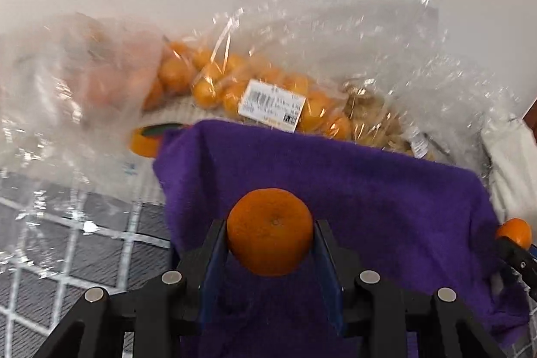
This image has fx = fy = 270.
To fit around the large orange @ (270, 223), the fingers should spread 38 mm.
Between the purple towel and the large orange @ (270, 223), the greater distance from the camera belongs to the purple towel.
